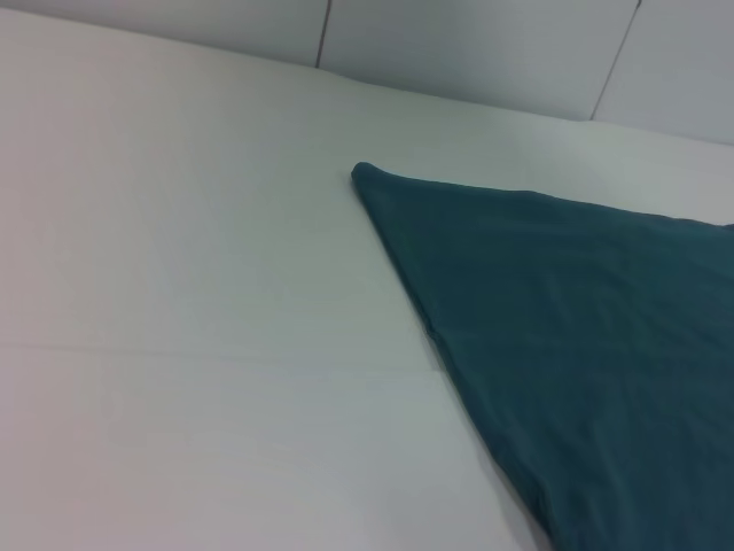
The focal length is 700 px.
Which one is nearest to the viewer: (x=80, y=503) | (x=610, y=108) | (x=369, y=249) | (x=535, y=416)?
(x=80, y=503)

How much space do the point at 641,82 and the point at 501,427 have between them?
0.781 meters

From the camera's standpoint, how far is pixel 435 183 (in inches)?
24.68

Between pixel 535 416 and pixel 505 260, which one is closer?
pixel 535 416

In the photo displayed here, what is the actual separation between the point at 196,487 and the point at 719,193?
2.499 ft

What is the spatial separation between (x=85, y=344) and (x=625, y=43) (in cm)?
85.0

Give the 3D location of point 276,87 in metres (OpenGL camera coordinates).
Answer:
(-0.090, 0.211, -0.767)

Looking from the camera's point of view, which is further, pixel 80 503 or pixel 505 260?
pixel 505 260

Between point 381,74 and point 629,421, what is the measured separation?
610mm

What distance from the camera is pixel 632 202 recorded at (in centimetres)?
72.4

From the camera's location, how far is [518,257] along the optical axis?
53.9 centimetres

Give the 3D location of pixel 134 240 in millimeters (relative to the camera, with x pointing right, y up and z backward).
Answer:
(-138, 25, -431)

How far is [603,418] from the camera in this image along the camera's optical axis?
386mm

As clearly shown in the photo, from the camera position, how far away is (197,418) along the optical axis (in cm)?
31.3

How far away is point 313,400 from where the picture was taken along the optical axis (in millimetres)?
342

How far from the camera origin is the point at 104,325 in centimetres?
35.4

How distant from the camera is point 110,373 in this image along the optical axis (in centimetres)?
32.5

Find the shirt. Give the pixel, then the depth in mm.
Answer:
(574, 323), 471 mm
